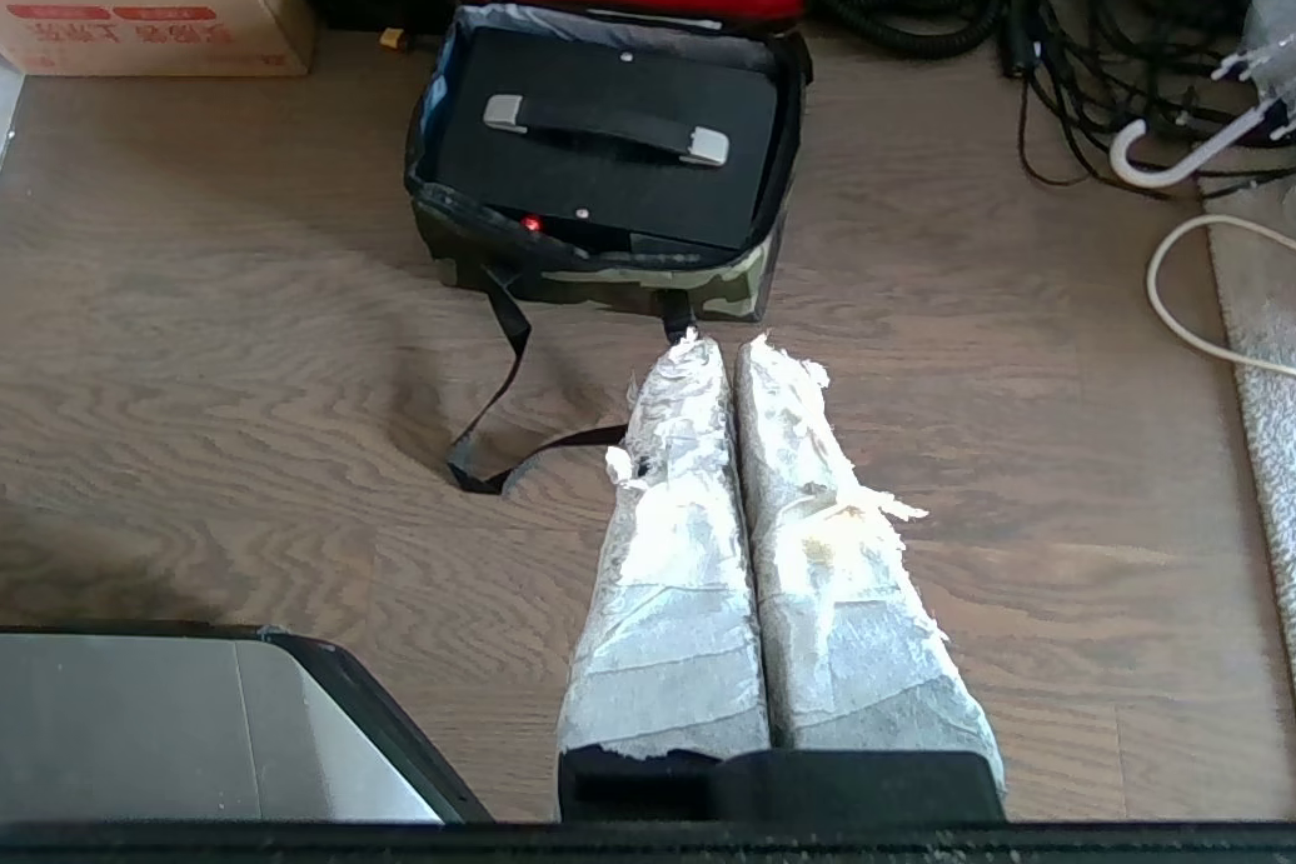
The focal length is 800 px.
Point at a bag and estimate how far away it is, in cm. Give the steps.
Position in the image: (613, 96)
Edges: (418, 228), (781, 228)
Apparent size = 781 - 418 = 363 px
Actual size ≈ 28.6 cm
Distance = focal length × actual size / apparent size = 800 × 28.6 / 363 = 63.0 cm
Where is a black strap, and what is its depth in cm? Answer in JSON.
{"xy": [497, 286], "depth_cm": 63.5}
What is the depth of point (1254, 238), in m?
0.749
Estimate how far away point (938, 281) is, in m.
0.754
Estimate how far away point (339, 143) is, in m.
0.812
